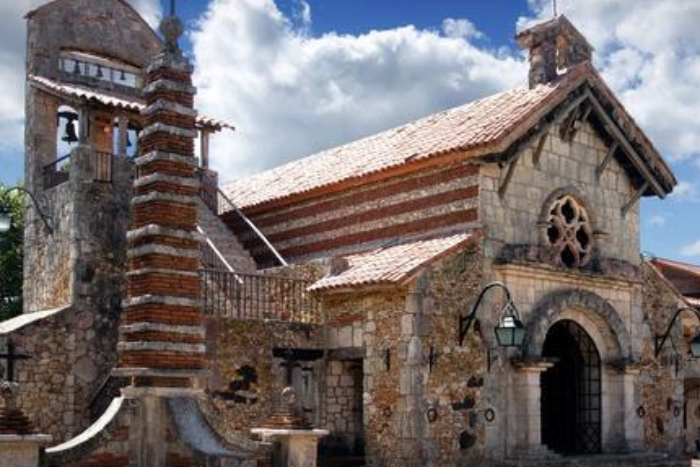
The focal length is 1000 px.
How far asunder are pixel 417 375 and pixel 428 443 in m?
1.16

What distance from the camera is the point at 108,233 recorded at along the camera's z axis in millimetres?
19695

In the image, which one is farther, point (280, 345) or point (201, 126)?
point (201, 126)

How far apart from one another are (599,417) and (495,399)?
3515 millimetres

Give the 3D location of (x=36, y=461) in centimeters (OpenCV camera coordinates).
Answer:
(-334, 243, 1080)

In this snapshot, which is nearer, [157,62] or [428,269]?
[157,62]

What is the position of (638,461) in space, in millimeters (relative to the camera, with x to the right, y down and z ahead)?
(5734, 4526, 19426)

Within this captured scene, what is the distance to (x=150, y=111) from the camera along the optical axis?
12.5 metres

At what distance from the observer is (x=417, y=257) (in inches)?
685

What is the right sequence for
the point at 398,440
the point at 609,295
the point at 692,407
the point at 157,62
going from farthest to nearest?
the point at 692,407 > the point at 609,295 > the point at 398,440 > the point at 157,62

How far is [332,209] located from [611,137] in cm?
614

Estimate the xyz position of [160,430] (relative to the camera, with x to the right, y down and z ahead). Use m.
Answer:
(-2.18, 2.27, 11.60)

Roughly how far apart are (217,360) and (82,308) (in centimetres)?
331

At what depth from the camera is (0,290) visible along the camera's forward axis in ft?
112

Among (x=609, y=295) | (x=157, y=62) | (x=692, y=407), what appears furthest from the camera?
(x=692, y=407)

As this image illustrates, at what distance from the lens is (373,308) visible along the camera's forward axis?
17.5m

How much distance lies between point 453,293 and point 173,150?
6.72 metres

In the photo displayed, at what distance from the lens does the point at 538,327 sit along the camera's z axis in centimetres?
1830

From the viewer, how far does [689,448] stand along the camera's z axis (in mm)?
31956

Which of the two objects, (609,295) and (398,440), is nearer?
(398,440)

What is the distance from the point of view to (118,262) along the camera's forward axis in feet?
64.5

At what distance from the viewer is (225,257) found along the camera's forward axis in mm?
21400

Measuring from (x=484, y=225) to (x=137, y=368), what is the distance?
8.32 metres
